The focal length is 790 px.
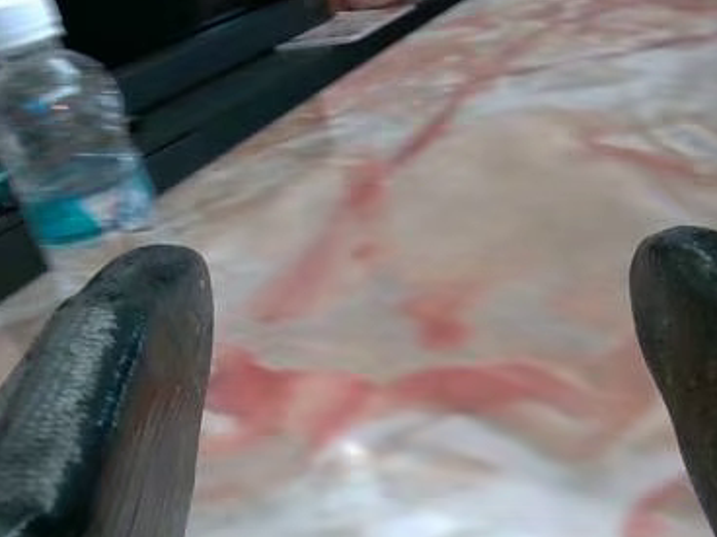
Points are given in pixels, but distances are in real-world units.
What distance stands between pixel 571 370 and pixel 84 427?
0.209 metres

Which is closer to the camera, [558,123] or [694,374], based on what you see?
[694,374]

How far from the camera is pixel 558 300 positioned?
28.5cm

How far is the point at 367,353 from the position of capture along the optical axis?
0.923 feet

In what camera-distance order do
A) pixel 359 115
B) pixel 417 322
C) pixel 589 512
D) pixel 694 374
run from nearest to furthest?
pixel 694 374
pixel 589 512
pixel 417 322
pixel 359 115

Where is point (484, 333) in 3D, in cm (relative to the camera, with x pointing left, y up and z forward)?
(-4.4, -2.3, 27.6)

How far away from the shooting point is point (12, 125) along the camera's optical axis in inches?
11.95

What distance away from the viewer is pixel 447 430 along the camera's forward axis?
23.5 centimetres

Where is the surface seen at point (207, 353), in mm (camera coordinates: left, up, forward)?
(19, -10, 96)

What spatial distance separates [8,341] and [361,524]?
0.223m

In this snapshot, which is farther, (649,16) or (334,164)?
(649,16)

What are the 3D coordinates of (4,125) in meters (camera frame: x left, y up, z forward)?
(0.136, 0.055, 0.304)

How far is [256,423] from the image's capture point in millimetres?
259

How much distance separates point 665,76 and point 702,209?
0.185 metres

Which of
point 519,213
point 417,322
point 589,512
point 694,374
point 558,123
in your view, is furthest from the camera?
point 558,123

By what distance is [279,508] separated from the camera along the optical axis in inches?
8.67

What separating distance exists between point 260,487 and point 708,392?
0.172 m

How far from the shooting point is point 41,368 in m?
0.065

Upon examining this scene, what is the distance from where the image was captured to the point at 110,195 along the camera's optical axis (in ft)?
1.037

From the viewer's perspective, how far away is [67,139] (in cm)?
30.7

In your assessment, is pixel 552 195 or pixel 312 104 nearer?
pixel 552 195

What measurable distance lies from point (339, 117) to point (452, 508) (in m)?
0.392

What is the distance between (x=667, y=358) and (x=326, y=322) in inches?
8.71
